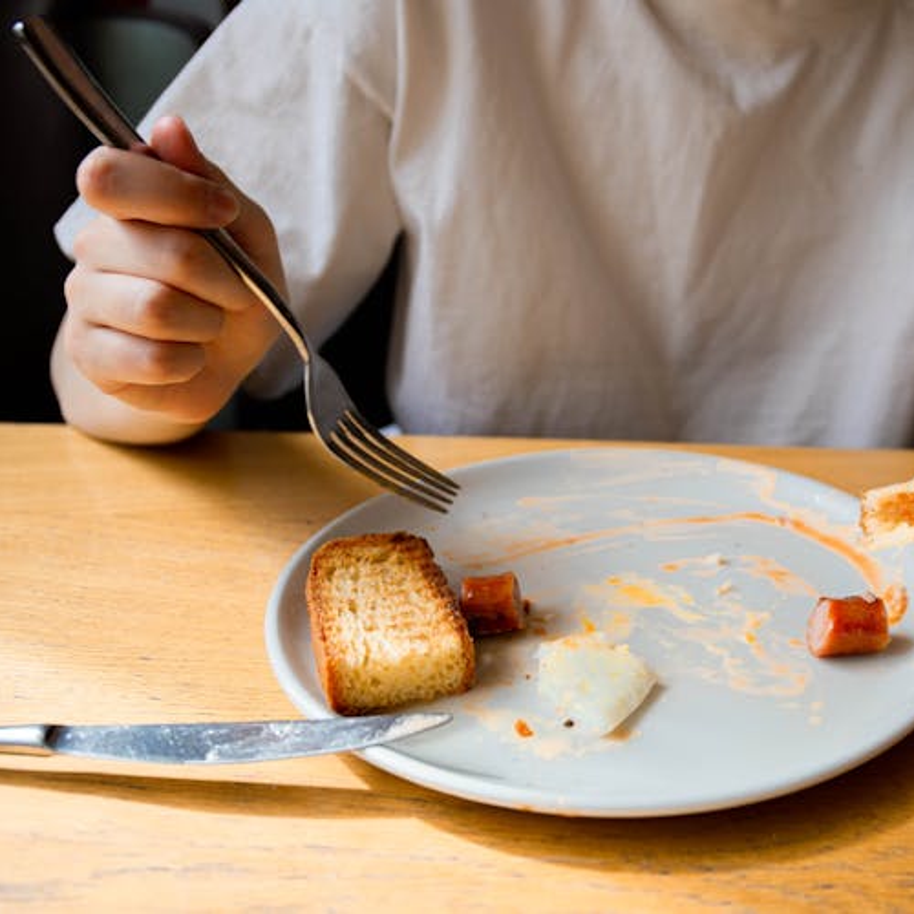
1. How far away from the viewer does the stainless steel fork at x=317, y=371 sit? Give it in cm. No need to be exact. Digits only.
62
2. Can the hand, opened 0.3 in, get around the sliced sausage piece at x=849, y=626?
No
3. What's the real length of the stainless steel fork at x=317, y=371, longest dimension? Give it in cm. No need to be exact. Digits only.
23
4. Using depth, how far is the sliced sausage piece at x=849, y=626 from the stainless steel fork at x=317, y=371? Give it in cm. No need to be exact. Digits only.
21
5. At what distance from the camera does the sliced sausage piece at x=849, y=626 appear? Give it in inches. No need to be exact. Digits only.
21
